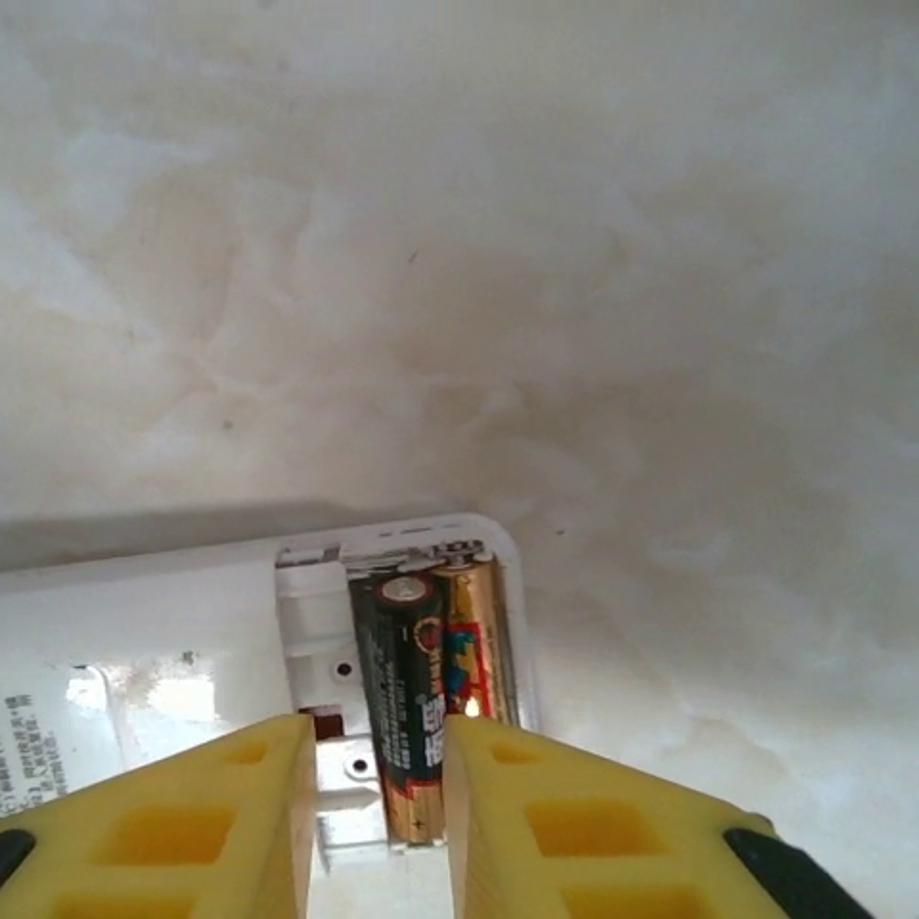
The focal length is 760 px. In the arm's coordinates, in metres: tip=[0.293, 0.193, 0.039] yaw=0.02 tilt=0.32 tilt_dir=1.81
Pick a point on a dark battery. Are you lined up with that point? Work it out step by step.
Dark battery: pixel (399, 607)
Where the gripper would land: (387, 692)
Error right in the picture ≈ 0.001 m
Error up in the picture ≈ 0.013 m
Picture right, in the arm's axes = (cos(yaw), sin(yaw)) = (cos(0.02), sin(0.02)) = (1.000, 0.020)
Picture up, in the arm's axes = (-sin(yaw), cos(yaw)) = (-0.020, 1.000)
Move = error right · picture right + error up · picture up = 0.001 · (1.000, 0.020) + 0.013 · (-0.020, 1.000) = (0.001, 0.013) m
Target = tip + move = (0.293, 0.193) + (0.001, 0.013) = (0.294, 0.206) m
Length of the move = √(0.001² + 0.013²) = 0.013 m
Lined up (within 0.02 m)? 0.013 < 0.02, so yes
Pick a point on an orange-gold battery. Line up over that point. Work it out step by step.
Orange-gold battery: pixel (475, 646)
Where the gripper would land: (387, 692)
Error right in the picture ≈ 0.013 m
Error up in the picture ≈ 0.007 m
Picture right, in the arm's axes = (cos(yaw), sin(yaw)) = (cos(0.02), sin(0.02)) = (1.000, 0.020)
Picture up, in the arm's axes = (-sin(yaw), cos(yaw)) = (-0.020, 1.000)
Move = error right · picture right + error up · picture up = 0.013 · (1.000, 0.020) + 0.007 · (-0.020, 1.000) = (0.013, 0.007) m
Target = tip + move = (0.293, 0.193) + (0.013, 0.007) = (0.306, 0.200) m
Length of the move = √(0.013² + 0.007²) = 0.015 m
Lined up before the move (within 0.02 m)? 0.015 < 0.02, so yes
